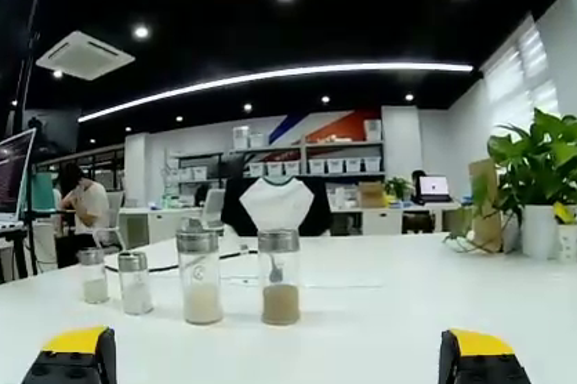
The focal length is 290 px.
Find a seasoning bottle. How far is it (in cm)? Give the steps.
Pixel: (278, 245)
Edge pixels: (260, 276), (298, 276)
Span in the image = 298 - 260 = 38 px
Actual span: about 4.9 cm
Distance = focal length * actual span / span in the image = 290 * 4.9 / 38 = 37.4 cm
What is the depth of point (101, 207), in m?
2.148
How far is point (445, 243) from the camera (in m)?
0.784
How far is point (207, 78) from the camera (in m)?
4.213
